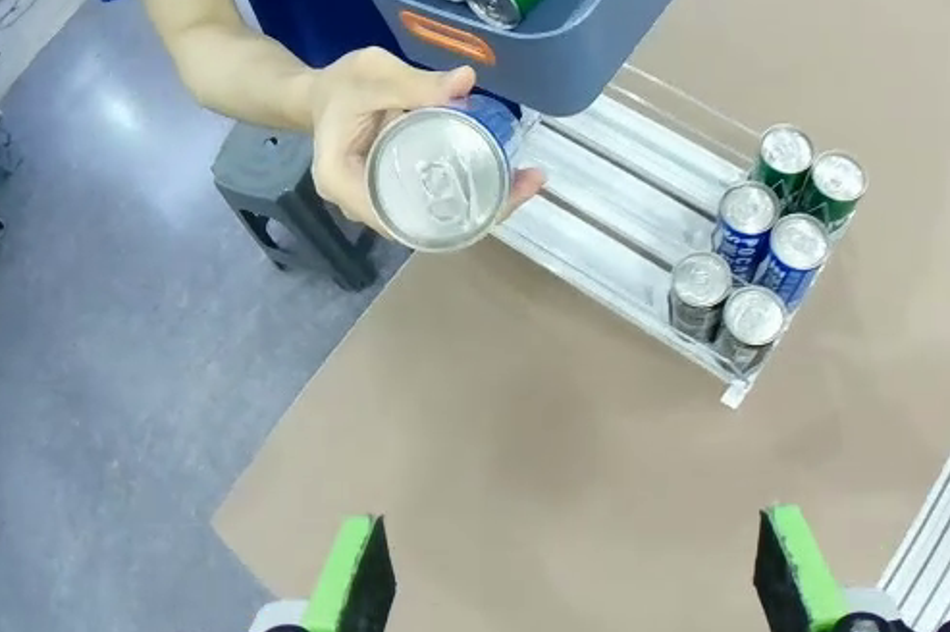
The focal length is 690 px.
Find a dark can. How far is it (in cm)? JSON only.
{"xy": [702, 282], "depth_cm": 58.1}
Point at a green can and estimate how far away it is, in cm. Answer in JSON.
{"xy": [785, 162], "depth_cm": 59.2}
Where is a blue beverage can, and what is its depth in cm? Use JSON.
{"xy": [796, 253], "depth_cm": 56.3}
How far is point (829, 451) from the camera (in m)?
0.644
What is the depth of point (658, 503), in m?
0.645
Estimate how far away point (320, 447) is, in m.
0.692
